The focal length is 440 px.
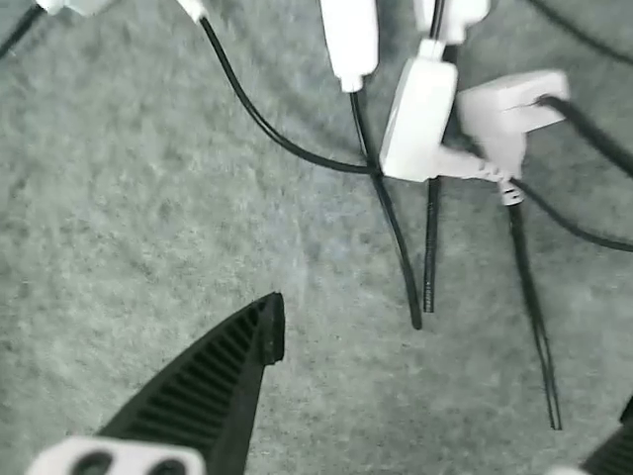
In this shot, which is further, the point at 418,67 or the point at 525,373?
the point at 525,373

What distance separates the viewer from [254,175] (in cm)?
22.6

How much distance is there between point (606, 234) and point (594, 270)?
0.020m

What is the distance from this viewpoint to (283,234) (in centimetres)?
23.3

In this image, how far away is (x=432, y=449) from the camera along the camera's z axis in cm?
26.0

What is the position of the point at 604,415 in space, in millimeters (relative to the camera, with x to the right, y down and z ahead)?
(162, 103, 259)

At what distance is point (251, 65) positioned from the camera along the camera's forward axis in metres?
0.215

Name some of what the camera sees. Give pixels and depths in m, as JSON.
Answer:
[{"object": "slim white connector", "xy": [351, 41], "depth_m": 0.186}, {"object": "white rectangular socket block", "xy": [420, 118], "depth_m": 0.189}]

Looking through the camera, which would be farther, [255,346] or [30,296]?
[30,296]

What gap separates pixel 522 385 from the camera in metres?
0.254

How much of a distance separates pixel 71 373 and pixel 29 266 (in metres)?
0.062

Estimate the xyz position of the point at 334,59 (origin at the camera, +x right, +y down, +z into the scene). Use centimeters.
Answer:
(0.4, -7.6, 19.1)

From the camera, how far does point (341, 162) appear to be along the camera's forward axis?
213mm

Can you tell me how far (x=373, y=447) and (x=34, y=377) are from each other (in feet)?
0.634

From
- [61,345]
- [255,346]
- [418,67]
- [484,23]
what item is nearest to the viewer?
[255,346]

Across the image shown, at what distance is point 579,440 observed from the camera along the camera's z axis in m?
0.262

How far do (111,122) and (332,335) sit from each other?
0.157 meters

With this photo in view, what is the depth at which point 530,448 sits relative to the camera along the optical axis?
0.262 meters
